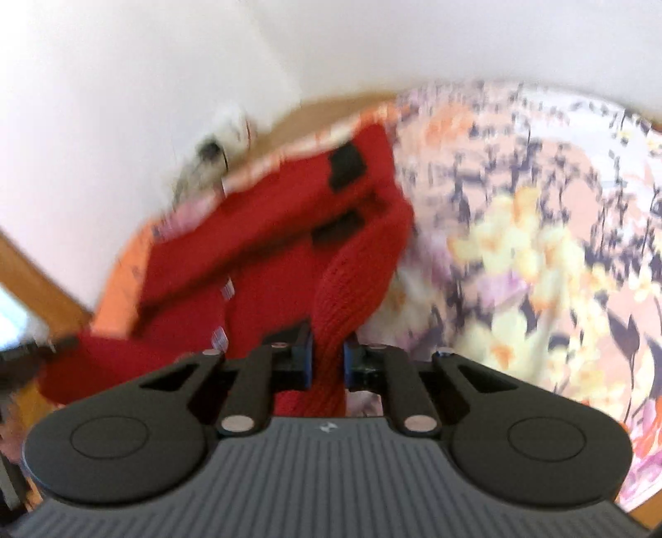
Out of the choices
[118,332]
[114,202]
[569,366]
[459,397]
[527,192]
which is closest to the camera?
[459,397]

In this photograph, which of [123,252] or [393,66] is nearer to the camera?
[393,66]

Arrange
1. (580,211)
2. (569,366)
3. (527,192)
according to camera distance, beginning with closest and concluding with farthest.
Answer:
1. (569,366)
2. (580,211)
3. (527,192)

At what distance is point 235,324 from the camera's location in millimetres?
307

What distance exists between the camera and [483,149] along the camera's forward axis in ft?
0.989

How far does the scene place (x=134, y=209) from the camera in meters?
0.599

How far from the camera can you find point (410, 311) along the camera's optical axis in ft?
0.764

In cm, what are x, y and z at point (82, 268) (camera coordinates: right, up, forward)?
(-57.1, -2.4, 54.5)

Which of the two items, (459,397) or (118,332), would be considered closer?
(459,397)

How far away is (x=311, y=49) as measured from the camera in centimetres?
57.1

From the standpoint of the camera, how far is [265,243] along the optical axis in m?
0.353

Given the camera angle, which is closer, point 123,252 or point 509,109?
point 509,109

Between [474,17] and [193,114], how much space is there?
0.607 metres

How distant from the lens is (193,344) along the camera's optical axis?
12.53 inches

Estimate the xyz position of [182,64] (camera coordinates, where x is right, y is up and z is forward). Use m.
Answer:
(-0.338, 0.442, 0.550)

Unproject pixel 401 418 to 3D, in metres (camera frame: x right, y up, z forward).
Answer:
(0.015, -0.033, 0.057)

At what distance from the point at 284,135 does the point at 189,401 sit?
682 millimetres

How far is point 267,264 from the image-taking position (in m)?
0.345

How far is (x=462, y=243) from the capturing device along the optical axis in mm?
246

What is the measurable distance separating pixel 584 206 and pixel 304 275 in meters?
0.275

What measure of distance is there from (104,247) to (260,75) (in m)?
0.564

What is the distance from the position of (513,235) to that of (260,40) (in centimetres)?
74.6

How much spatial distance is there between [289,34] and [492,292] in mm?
672
